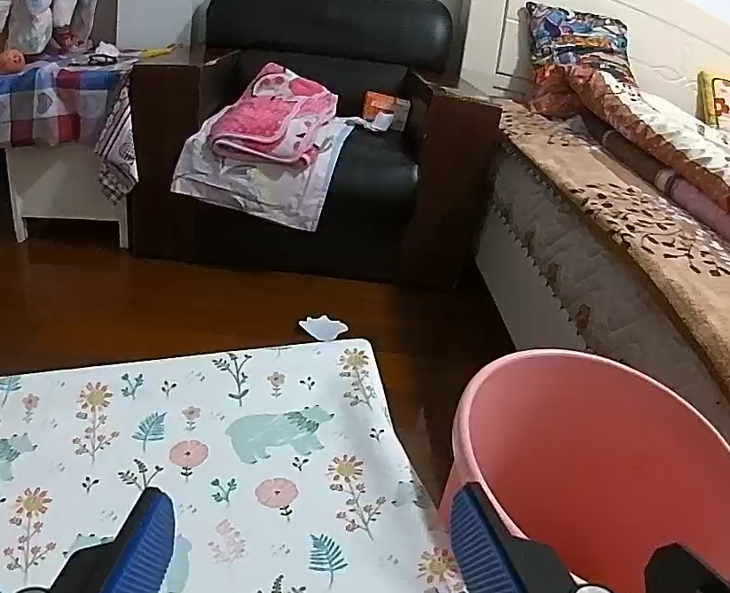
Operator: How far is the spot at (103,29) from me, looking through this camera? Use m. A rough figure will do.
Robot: 1.7 meters
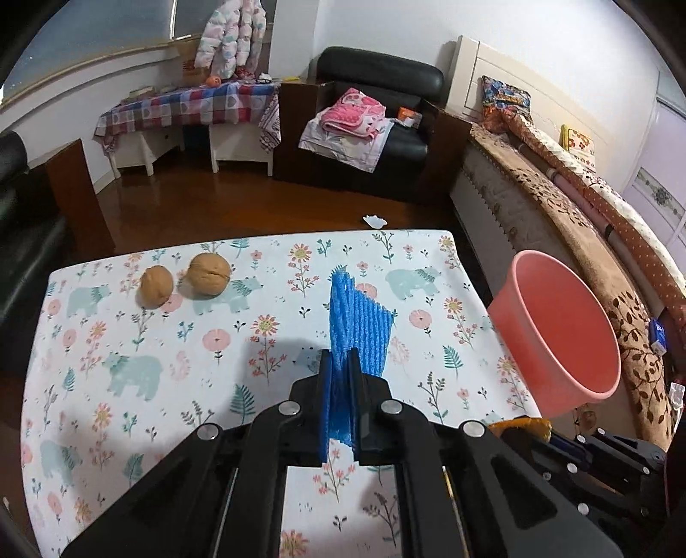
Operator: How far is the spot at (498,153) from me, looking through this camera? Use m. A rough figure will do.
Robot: 0.8 meters
